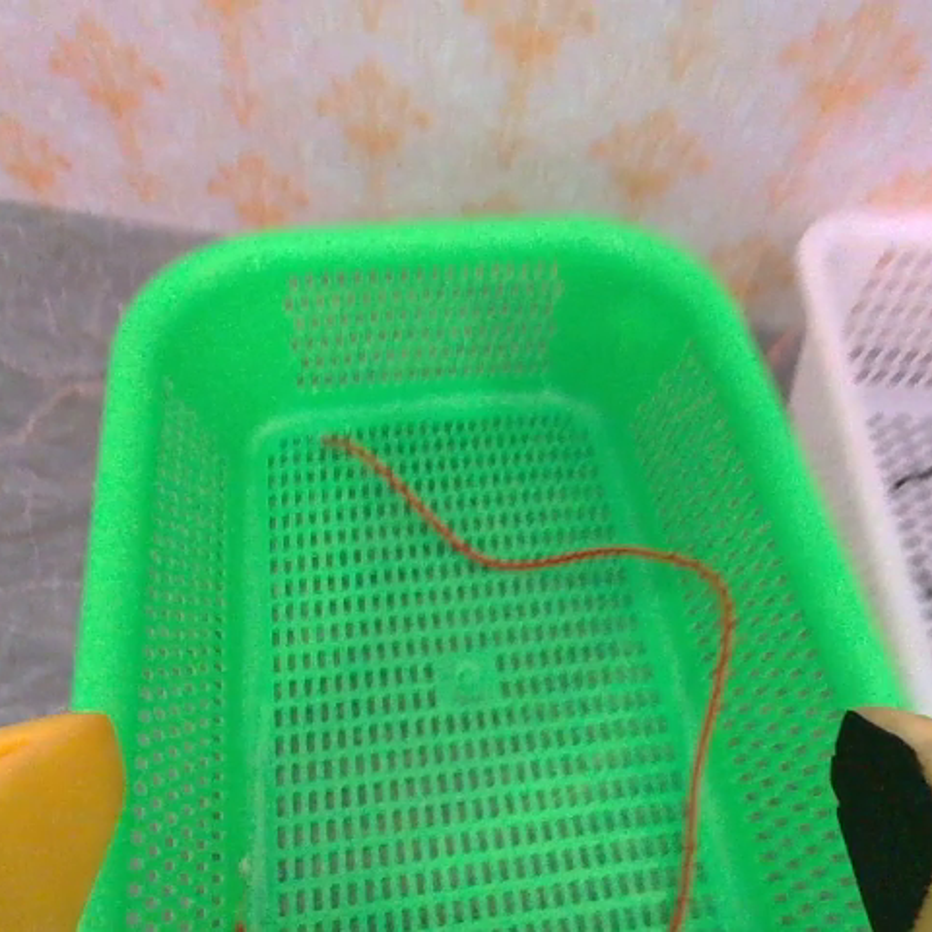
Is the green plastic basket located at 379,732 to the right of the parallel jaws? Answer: No
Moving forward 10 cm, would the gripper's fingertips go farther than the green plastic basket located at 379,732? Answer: No
